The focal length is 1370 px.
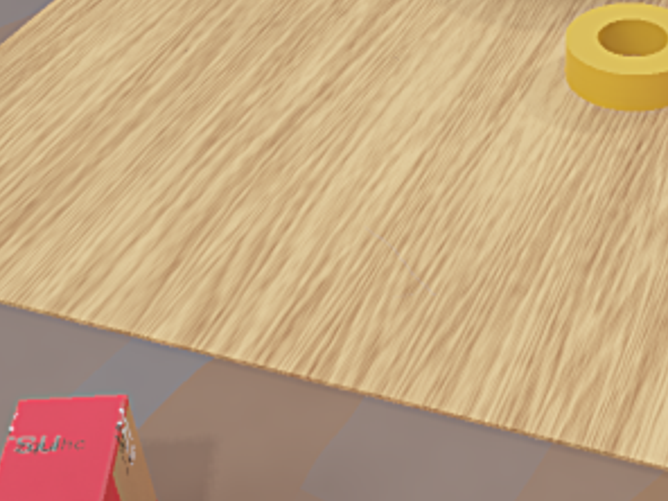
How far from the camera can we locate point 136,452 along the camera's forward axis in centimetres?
40.4

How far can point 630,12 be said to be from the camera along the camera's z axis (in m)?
0.614

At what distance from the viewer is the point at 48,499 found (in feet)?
1.209

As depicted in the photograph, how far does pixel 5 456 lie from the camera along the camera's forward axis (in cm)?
38.2
